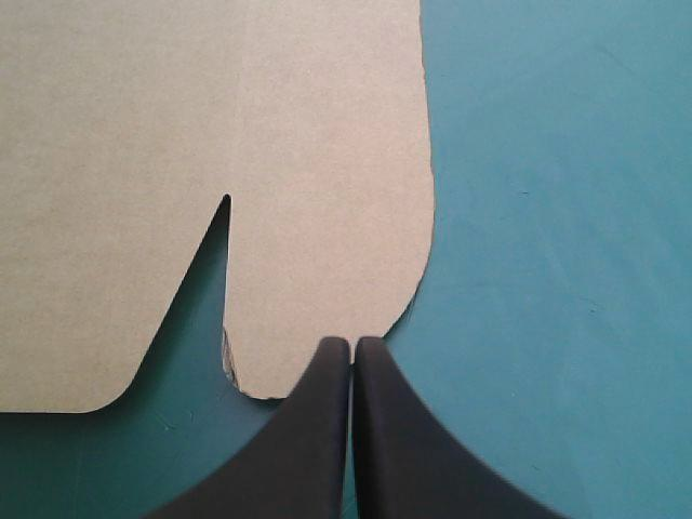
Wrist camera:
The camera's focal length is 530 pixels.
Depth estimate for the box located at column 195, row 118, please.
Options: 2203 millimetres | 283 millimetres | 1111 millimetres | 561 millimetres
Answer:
283 millimetres
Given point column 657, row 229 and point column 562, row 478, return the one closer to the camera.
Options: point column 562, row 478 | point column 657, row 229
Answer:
point column 562, row 478
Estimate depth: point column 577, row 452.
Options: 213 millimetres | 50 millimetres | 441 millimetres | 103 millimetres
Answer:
213 millimetres
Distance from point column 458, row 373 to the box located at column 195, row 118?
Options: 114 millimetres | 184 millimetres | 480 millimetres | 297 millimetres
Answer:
184 millimetres
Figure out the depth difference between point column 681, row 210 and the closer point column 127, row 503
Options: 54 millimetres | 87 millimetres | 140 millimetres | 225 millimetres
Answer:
54 millimetres
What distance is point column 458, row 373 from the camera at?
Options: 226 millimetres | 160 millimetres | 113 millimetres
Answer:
226 millimetres
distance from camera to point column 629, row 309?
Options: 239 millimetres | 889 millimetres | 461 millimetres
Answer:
239 millimetres
